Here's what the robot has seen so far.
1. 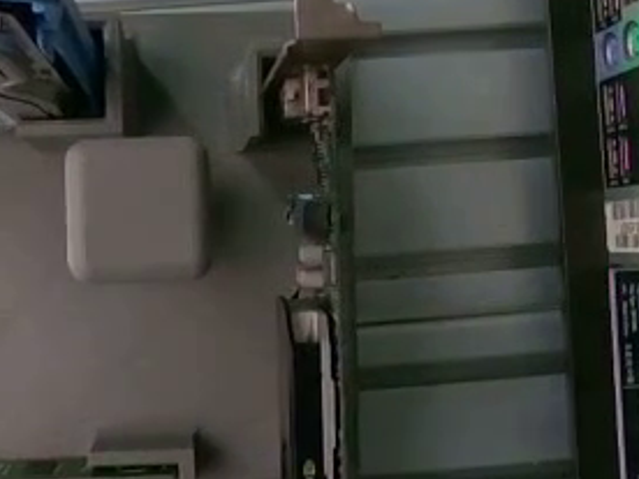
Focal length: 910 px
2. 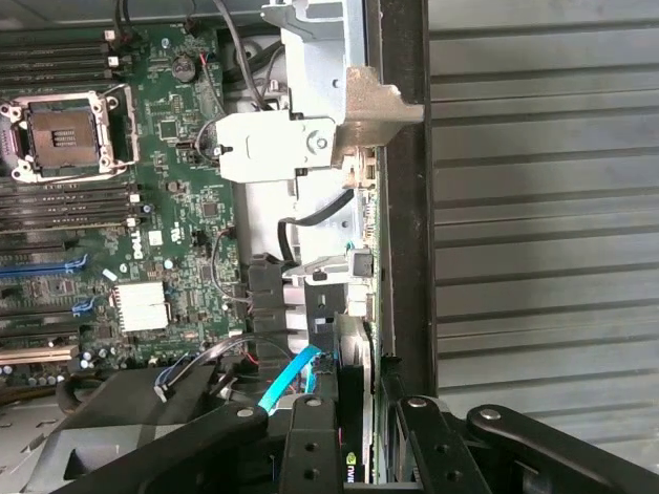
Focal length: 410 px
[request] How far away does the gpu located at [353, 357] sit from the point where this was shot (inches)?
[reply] Looks like 5.6 in.
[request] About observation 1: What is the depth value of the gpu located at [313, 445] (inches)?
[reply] The depth is 9.8 in.
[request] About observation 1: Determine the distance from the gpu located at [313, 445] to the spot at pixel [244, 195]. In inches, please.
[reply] Looks like 4.2 in.
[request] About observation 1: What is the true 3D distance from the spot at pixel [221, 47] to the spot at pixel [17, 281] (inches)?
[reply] I get 4.3 in.
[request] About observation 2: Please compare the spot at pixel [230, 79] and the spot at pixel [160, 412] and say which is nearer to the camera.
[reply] I'd say the spot at pixel [160, 412].
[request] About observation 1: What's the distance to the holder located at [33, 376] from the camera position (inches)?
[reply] Close to 12.2 in.
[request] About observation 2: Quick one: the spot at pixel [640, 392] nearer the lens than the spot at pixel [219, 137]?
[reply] No.
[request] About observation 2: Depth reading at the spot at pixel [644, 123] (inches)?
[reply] 15.8 in, roughly.
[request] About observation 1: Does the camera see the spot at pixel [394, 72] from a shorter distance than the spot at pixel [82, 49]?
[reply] No.
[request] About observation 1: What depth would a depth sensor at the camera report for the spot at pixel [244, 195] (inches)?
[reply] The depth is 12.7 in.
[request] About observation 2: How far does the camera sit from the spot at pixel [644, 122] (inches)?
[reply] 15.8 in or so.
